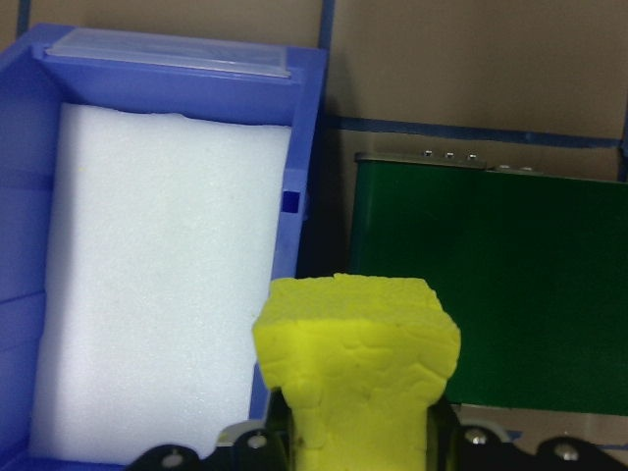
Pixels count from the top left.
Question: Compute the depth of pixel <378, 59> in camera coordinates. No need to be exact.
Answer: about 33 cm

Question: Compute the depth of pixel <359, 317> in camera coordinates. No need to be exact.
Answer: about 13 cm

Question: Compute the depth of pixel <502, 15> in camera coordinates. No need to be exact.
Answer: about 33 cm

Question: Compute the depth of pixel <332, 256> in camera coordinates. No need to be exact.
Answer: about 34 cm

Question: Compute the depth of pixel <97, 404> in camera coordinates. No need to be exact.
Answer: about 31 cm

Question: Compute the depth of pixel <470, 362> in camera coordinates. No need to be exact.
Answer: about 27 cm

